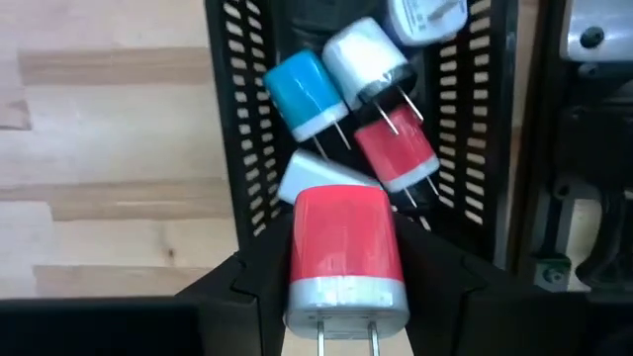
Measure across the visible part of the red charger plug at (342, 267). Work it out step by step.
Actual size: about 2.8 cm
Opposite edges: (290, 264), (402, 272)
Size in pixels = sqrt((402 - 290)^2 + (272 - 264)^2) = 112 px
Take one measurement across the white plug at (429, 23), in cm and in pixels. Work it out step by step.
Actual size: about 3.3 cm
Opposite edges: (385, 23), (465, 23)
Size in pixels = 465 - 385 = 80 px
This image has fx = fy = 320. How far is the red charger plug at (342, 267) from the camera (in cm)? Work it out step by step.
Depth = focal length * actual size / size in pixels = 320 * 2.8 / 112 = 8.0 cm
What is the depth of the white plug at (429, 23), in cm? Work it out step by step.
Depth = focal length * actual size / size in pixels = 320 * 3.3 / 80 = 13.2 cm
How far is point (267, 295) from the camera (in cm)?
6.7
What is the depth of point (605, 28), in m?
0.140
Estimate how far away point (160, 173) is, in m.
0.192
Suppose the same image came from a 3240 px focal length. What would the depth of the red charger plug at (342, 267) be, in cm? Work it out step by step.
Depth = focal length * actual size / size in pixels = 3240 * 2.8 / 112 = 81.0 cm
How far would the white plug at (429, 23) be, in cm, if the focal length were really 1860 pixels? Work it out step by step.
Depth = focal length * actual size / size in pixels = 1860 * 3.3 / 80 = 76.7 cm
